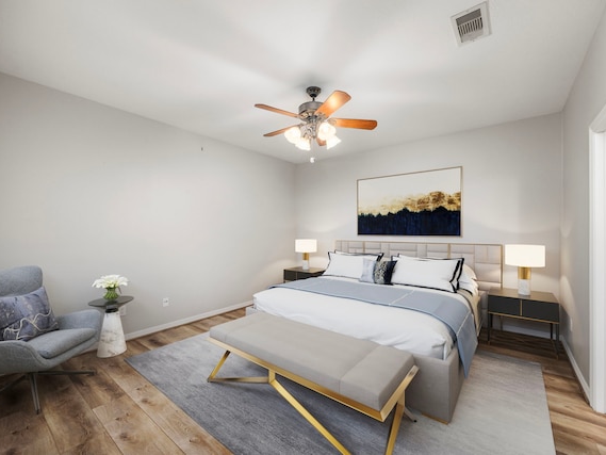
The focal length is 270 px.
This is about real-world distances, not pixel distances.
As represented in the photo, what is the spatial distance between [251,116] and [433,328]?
3.05 metres

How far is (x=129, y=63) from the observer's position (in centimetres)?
237

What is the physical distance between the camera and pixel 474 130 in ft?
12.1

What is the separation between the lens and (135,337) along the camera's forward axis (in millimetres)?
3463

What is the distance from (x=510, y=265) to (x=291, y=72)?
11.5 ft

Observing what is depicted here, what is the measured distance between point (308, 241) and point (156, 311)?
2615 millimetres

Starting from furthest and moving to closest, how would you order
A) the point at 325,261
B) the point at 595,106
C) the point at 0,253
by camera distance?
the point at 325,261, the point at 0,253, the point at 595,106

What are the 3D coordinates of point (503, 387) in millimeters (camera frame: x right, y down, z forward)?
(1737, 1383, 2251)

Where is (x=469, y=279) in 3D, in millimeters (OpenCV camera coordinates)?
(2077, 651, 3255)

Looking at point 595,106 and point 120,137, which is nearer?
point 595,106

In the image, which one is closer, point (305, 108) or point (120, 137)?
point (305, 108)

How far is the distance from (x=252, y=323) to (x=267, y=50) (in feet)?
7.58

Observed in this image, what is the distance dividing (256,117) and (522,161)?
3.47 m

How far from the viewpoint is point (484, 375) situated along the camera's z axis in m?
2.45

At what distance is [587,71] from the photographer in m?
2.06

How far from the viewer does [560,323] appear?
304 cm

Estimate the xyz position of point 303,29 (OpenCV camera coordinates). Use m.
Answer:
(0.00, -1.41, 1.90)

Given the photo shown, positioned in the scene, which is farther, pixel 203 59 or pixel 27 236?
pixel 27 236

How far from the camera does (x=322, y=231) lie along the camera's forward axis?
210 inches

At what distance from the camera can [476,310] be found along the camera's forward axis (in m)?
3.06

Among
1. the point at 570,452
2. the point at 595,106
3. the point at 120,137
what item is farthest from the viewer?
the point at 120,137

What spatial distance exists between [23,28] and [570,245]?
5.08 m

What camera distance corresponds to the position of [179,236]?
3891 millimetres
